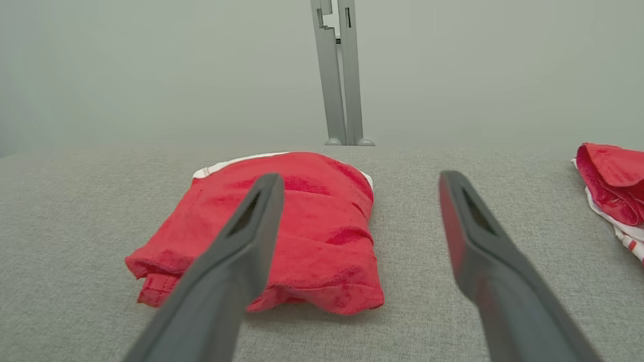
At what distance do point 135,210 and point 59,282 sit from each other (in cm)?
9.7

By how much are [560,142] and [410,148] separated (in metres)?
0.431

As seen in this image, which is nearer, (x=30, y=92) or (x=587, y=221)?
(x=587, y=221)

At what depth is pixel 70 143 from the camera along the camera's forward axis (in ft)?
3.498

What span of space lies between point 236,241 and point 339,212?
0.206m

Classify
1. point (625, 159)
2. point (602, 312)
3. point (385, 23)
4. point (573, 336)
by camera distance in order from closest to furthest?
point (573, 336) < point (602, 312) < point (625, 159) < point (385, 23)

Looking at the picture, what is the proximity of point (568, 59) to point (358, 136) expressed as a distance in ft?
1.370

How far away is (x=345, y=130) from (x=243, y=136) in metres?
0.238

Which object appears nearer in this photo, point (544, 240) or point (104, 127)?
point (544, 240)

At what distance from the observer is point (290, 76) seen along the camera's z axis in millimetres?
806

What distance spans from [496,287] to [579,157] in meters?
0.376

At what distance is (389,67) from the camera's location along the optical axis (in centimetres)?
73.9

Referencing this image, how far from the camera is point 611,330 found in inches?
9.16

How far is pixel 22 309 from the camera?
31.4cm

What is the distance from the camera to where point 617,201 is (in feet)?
1.028

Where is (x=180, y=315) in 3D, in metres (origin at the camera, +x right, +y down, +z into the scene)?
(-0.024, 0.023, 0.072)

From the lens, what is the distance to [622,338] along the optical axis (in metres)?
0.227

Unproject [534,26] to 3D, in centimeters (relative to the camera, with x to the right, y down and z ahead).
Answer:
(36.6, -26.5, 63.6)

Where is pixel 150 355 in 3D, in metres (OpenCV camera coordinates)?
(-0.027, 0.027, 0.065)

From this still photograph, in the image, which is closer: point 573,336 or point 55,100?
point 573,336

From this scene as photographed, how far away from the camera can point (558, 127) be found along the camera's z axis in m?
0.713

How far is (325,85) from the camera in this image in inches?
31.29

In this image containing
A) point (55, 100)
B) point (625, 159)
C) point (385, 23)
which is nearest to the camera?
point (625, 159)
